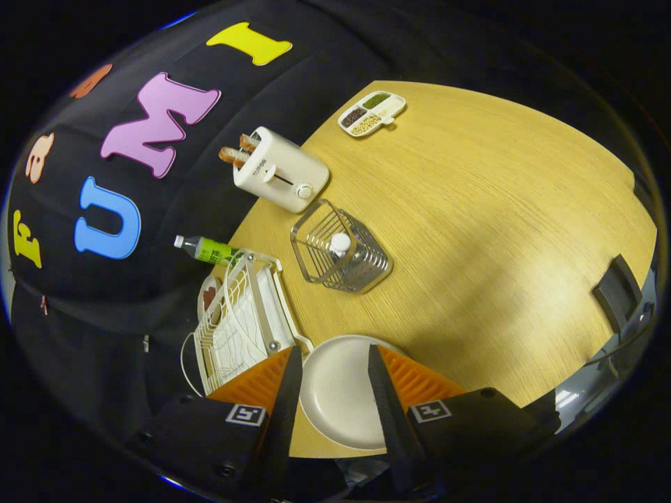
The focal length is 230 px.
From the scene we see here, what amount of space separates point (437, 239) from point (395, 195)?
0.106 meters

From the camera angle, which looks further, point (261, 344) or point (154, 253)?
point (154, 253)

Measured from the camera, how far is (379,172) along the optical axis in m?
0.354

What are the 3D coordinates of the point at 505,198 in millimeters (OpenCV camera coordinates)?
(190, -71, 198)

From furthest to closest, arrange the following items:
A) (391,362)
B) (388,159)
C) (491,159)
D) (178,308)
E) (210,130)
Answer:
(178,308) → (210,130) → (388,159) → (491,159) → (391,362)

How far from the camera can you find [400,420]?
0.061 metres

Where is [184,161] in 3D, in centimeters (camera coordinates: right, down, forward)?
(-46.1, -32.4, 53.6)

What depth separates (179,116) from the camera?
434mm

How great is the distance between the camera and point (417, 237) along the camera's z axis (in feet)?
0.871

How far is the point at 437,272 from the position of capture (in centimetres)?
23.1

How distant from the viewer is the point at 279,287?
396 mm

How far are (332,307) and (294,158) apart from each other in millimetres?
296

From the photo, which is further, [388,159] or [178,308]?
[178,308]

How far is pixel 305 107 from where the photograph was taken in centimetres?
57.9

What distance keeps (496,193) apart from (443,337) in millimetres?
193

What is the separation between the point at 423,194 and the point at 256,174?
0.270m

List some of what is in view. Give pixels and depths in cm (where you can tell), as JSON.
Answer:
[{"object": "plate", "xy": [340, 391], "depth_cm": 24.5}, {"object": "toaster", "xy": [280, 171], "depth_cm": 37.0}, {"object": "table", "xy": [497, 230], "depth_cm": 19.7}, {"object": "rack", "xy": [242, 321], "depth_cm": 47.8}, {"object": "wire basket", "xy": [343, 255]}]

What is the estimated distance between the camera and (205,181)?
618 millimetres
